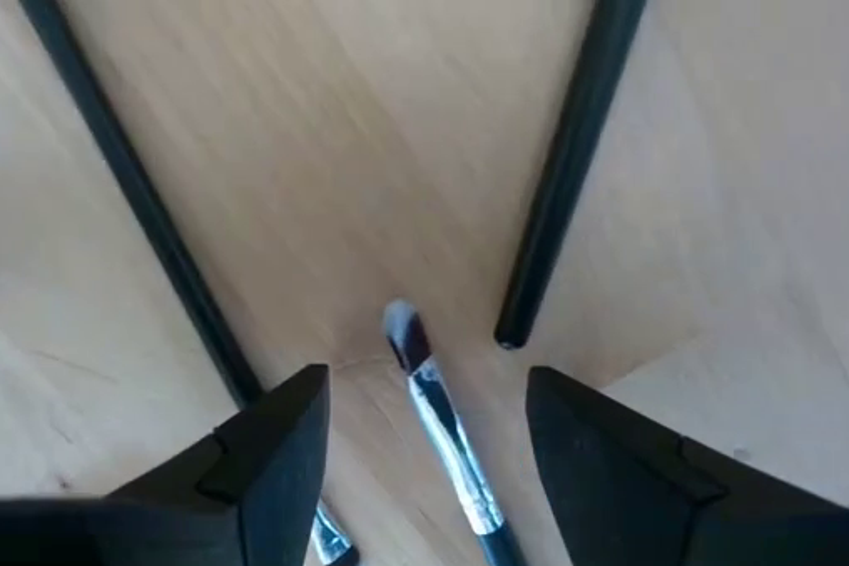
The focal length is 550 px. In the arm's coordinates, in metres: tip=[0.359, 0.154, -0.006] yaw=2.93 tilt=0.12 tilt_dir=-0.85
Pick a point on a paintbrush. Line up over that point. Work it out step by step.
Paintbrush: pixel (440, 426)
Where the gripper would land: (435, 381)
Offset right in the image ≈ 0.001 m
Offset up in the image ≈ -0.011 m
Image right, in the arm's axes = (cos(yaw), sin(yaw)) = (cos(2.93), sin(2.93)) = (-0.978, 0.210)
Image up, in the arm's axes = (-sin(yaw), cos(yaw)) = (-0.210, -0.978)
Move = offset right × image right + offset up × image up = 0.001 × (-0.978, 0.210) + (-0.011) × (-0.210, -0.978) = (0.001, 0.011) m
Goal = tip + move = (0.359, 0.154) + (0.001, 0.011) = (0.360, 0.165) m
Distance to move = √(0.001² + 0.011²) = 0.011 m
Lined up before moving (within 0.02 m)? 0.011 < 0.02, so yes
